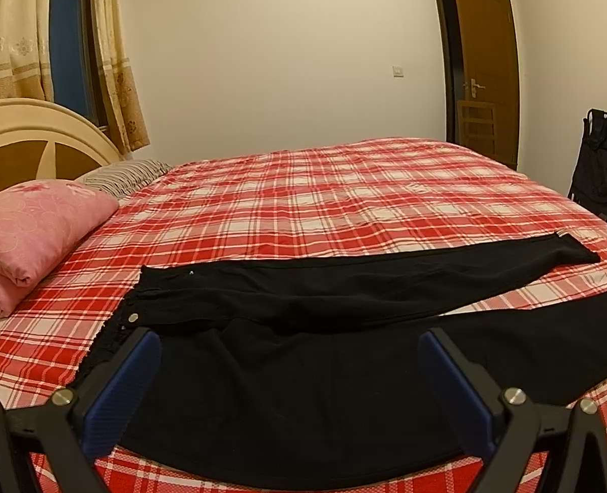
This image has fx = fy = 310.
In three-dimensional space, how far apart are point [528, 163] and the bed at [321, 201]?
276.9 cm
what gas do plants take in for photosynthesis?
carbon dioxide
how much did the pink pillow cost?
can't tell from the photo
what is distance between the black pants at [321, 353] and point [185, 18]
248.1 cm
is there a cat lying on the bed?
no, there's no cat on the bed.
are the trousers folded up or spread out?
they're spread out flat.
